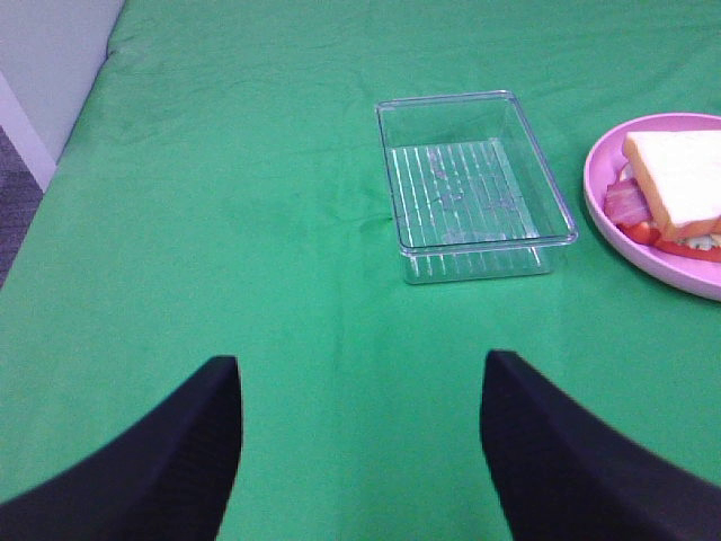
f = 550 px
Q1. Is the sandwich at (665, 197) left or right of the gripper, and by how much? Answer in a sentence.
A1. The TCP must translate sideways to align with the sandwich at (665, 197), by 238mm right.

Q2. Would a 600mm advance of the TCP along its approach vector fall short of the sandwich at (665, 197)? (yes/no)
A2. no

